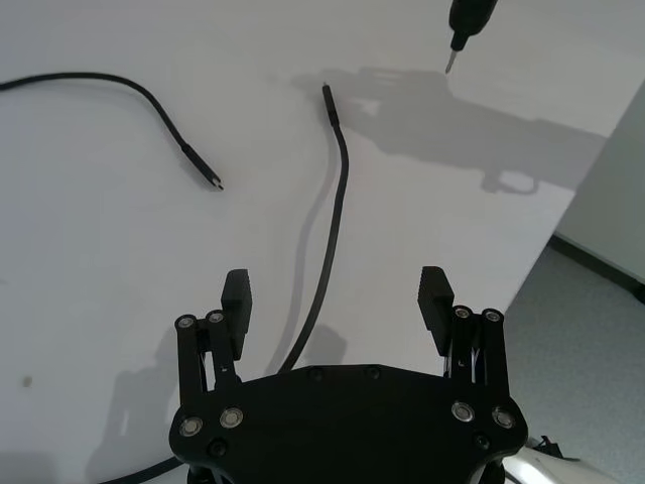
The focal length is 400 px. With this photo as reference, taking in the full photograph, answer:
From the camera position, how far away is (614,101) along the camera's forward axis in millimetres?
382

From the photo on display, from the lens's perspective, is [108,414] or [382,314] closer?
[108,414]

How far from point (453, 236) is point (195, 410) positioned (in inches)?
8.72

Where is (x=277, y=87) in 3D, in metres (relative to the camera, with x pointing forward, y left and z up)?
(0.351, 0.039, 0.139)

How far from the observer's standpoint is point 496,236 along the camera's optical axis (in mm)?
283

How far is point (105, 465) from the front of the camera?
19.7cm

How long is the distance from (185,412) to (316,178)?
0.731 feet

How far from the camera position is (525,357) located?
1139mm

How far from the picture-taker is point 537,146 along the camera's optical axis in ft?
1.097

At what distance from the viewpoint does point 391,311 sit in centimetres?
24.8

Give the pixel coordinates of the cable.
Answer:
(343,176)

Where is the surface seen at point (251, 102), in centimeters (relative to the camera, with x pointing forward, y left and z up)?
(33.8, 6.0, 12.1)

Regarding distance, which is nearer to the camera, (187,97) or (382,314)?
(382,314)

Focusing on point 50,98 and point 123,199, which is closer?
point 123,199

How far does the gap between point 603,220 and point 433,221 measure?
1195 mm

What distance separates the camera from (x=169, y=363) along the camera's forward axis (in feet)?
0.743

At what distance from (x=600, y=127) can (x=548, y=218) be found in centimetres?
13.6

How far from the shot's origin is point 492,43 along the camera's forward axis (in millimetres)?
412
